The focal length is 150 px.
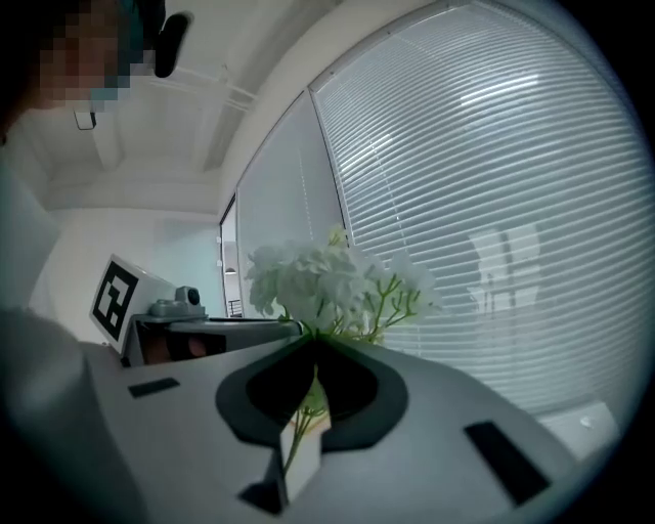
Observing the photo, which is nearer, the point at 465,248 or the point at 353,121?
the point at 465,248

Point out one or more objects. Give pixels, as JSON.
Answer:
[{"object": "blinds", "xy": [492, 204]}]

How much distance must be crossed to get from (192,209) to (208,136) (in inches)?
41.23

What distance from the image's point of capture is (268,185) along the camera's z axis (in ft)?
2.877

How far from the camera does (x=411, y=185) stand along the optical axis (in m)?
0.359

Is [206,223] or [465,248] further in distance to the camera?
[206,223]

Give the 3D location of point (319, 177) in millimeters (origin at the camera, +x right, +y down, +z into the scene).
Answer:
(-25, -336, 589)

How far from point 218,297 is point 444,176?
2.344 m

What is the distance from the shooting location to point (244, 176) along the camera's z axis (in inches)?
47.06

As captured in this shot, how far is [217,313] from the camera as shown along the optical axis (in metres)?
1.708

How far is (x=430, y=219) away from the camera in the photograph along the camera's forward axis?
0.334 meters

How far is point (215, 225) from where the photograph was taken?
1.878m

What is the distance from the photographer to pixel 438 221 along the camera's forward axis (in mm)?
321

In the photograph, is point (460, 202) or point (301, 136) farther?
point (301, 136)

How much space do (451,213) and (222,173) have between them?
2694 mm

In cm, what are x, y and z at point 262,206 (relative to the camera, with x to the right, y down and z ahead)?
(-40.7, -34.3, 92.5)

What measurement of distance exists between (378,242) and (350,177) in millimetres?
246

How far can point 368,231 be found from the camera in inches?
17.83
